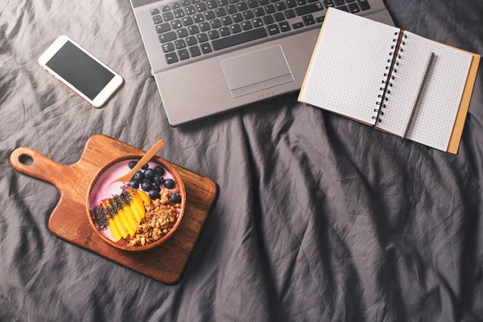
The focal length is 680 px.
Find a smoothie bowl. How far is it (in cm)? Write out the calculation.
Position in the image: (136, 204)
Edge pixels: (89, 221), (183, 185)
Apparent size = √((183 - 89)² + (221 - 185)²) = 101 px
True size ≈ 15.0 cm
Depth = focal length × true size / apparent size = 680 × 15.0 / 101 = 101.0 cm
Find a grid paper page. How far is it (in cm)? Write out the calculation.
Position in the image: (438, 92)
Edge pixels: (433, 146), (442, 44)
Apparent size = √((442 - 433)² + (146 - 44)²) = 102 px
True size ≈ 16.8 cm
Depth = focal length × true size / apparent size = 680 × 16.8 / 102 = 112.0 cm
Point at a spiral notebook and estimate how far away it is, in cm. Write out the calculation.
Position in the image: (390, 80)
Edge pixels: (315, 51), (468, 107)
Apparent size = √((468 - 315)² + (107 - 51)²) = 163 px
True size ≈ 26.8 cm
Depth = focal length × true size / apparent size = 680 × 26.8 / 163 = 111.8 cm
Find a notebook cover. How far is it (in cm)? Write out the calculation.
Position in the image: (464, 104)
Edge pixels: (453, 154), (474, 54)
Apparent size = √((474 - 453)² + (154 - 54)²) = 102 px
True size ≈ 16.7 cm
Depth = focal length × true size / apparent size = 680 × 16.7 / 102 = 111.3 cm
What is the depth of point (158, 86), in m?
1.087
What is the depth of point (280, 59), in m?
1.123
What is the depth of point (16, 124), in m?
1.079
